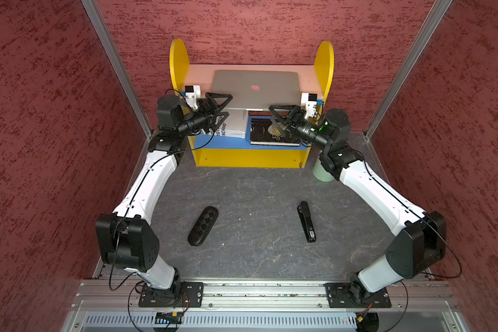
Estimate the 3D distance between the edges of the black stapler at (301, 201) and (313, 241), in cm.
14.9
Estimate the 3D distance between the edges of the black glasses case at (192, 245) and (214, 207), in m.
0.156
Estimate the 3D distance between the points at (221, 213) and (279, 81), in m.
0.561
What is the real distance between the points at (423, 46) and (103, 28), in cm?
120.4
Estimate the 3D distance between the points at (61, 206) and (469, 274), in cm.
125.3
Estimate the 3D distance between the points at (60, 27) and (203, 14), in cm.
43.7
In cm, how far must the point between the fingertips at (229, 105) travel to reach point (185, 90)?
13.9
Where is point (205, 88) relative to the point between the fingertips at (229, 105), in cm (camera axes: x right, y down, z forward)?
-8.9, -7.7, 8.1
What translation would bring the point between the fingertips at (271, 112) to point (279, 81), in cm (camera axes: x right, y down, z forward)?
4.0, -13.0, 11.1
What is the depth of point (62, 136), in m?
0.690
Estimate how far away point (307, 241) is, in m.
0.868
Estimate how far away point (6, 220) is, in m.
0.532
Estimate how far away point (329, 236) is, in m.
0.886
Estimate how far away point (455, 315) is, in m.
0.736
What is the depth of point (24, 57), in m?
0.576
